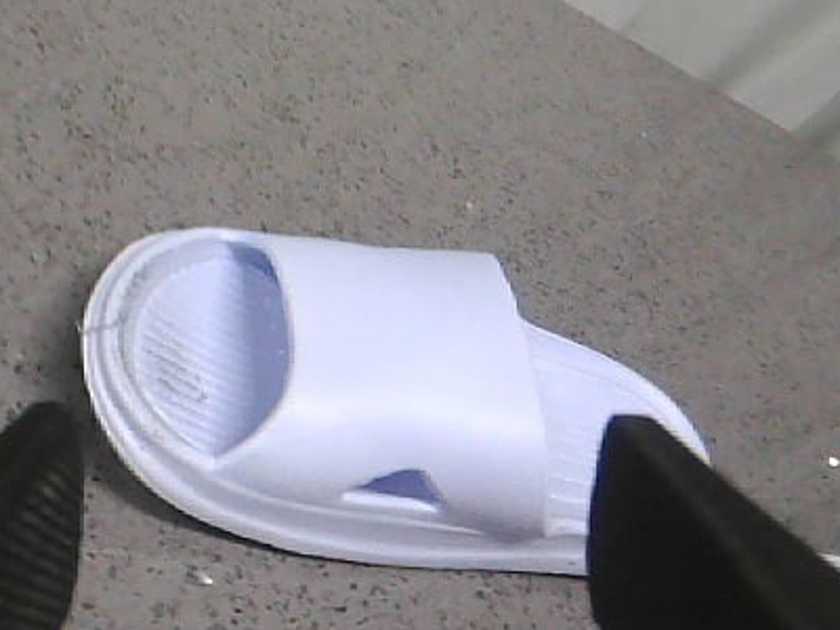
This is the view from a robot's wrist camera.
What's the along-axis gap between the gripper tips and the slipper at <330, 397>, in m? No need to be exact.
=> 0.14 metres
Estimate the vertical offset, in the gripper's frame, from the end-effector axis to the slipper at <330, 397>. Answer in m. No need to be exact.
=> 0.07 metres down
